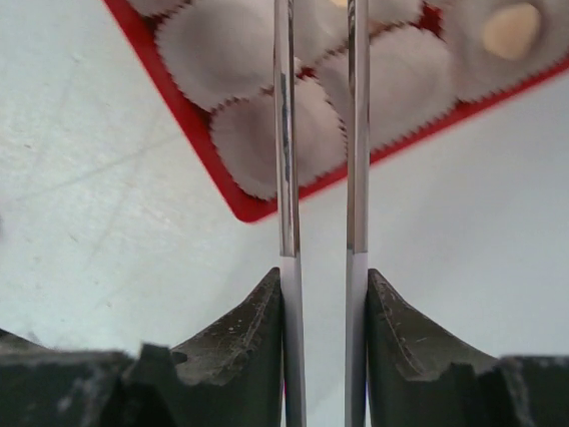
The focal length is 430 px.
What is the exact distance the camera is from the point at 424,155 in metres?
0.32

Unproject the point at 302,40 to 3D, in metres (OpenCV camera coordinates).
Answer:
(0.012, -0.112, 0.280)

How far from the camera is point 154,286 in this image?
36.9 centimetres

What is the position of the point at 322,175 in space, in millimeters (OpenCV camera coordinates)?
(26, -26, 298)

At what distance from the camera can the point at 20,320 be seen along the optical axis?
15.34 inches

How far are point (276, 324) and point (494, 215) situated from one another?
277 millimetres

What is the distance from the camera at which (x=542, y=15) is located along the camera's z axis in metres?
0.26

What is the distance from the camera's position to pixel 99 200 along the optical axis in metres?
0.35

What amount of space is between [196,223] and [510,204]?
0.809ft

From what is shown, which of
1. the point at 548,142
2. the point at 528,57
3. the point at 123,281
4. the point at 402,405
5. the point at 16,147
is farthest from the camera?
the point at 123,281

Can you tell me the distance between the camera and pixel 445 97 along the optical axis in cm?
28.7

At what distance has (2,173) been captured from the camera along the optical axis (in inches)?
13.51

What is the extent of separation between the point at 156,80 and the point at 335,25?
116 millimetres

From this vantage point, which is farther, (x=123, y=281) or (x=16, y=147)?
(x=123, y=281)

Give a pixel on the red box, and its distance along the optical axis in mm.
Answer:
(238, 203), 287 mm

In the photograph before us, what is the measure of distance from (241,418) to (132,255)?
314mm

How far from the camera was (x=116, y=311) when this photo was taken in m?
0.38

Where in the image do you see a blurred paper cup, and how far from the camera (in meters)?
(233, 41), 0.292 meters
